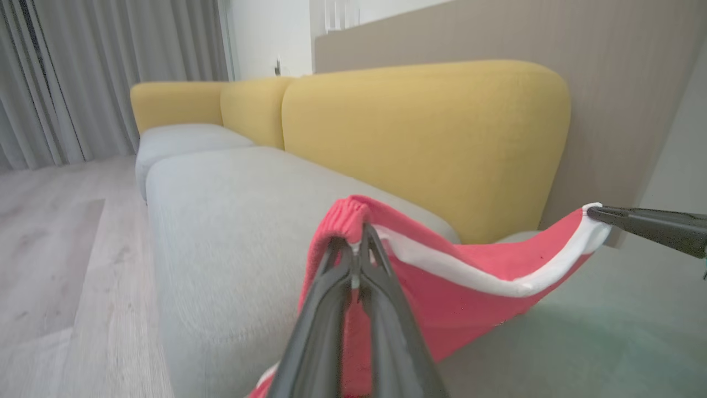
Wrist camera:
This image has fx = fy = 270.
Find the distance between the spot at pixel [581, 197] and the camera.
0.698 m or so.
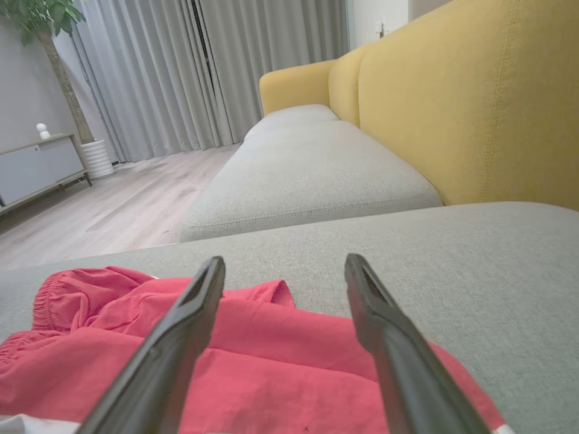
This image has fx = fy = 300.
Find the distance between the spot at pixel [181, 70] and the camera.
3.313 m or so.
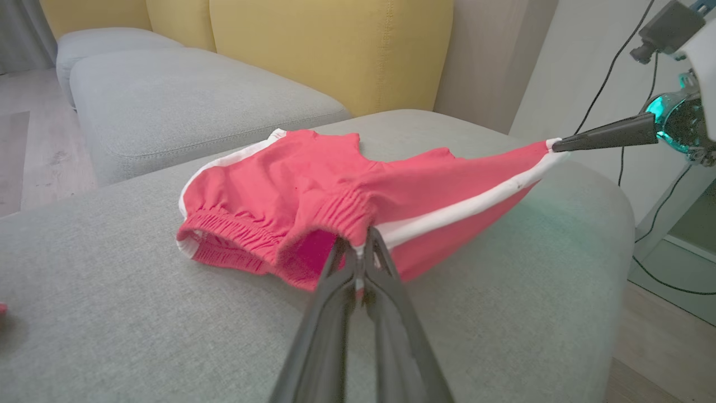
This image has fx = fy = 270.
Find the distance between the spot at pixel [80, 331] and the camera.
0.163 m or so.
